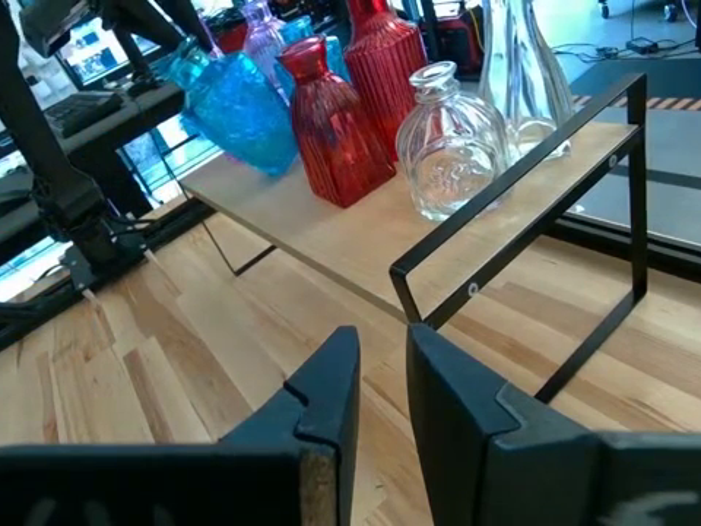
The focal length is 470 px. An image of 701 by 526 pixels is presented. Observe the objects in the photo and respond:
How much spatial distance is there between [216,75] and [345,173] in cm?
14.0

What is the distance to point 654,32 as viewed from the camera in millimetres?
2775

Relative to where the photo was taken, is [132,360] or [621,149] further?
[132,360]

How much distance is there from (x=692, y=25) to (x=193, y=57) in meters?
3.286

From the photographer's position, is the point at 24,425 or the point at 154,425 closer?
the point at 154,425

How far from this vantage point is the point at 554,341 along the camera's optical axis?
37.8cm

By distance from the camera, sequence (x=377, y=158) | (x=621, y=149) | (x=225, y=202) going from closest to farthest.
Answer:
(x=621, y=149)
(x=377, y=158)
(x=225, y=202)

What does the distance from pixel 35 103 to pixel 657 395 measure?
70.2 cm

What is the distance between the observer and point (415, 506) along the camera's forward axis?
31.3 cm

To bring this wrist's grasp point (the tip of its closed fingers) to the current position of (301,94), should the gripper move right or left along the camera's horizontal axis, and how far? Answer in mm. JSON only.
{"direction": "left", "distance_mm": 41}

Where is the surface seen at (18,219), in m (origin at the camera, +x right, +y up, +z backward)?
(-0.722, 0.094, -0.995)

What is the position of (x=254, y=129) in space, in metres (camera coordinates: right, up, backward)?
(-0.082, 0.113, -0.398)

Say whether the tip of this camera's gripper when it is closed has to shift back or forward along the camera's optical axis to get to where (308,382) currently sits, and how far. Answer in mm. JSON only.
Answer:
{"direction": "back", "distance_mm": 35}

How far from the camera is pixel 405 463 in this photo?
0.338 m

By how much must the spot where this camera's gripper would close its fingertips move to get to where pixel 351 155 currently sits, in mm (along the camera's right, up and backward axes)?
(-7, 95, -228)

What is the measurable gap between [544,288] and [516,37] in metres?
0.223

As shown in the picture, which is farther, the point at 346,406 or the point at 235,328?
the point at 235,328

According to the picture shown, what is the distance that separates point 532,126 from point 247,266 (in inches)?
16.80

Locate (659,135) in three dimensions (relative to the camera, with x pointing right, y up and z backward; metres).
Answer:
(1.291, 0.535, -2.006)

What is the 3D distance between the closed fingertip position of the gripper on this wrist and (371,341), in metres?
0.342

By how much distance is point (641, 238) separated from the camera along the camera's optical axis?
354 mm

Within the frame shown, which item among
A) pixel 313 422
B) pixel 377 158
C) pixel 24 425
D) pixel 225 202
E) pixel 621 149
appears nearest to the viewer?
pixel 313 422

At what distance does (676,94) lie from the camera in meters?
2.194

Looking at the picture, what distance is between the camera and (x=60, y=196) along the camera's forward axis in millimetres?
634

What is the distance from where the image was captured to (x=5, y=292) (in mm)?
898

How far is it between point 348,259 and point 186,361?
11.93 inches

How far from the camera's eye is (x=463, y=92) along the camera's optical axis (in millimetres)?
274
